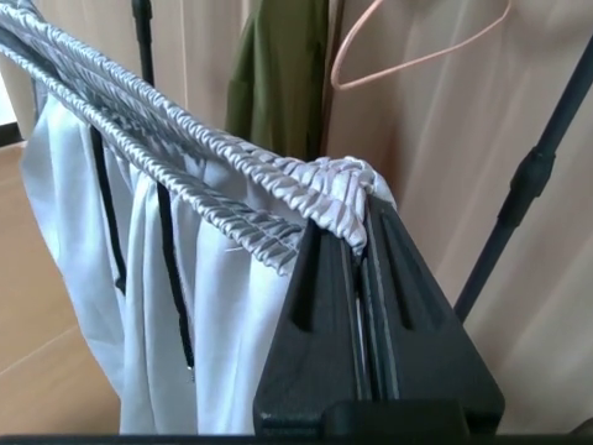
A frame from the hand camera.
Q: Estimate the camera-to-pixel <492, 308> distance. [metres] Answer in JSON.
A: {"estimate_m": 0.782}
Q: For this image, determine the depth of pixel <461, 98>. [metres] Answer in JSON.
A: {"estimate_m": 0.615}
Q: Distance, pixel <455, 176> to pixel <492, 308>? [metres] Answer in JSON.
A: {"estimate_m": 0.295}
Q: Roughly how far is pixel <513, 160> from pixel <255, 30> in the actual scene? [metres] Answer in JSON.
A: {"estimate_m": 0.432}
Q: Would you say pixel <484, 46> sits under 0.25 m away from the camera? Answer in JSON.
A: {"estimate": false}
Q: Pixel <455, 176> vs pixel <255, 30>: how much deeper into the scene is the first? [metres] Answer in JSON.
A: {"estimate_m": 0.163}
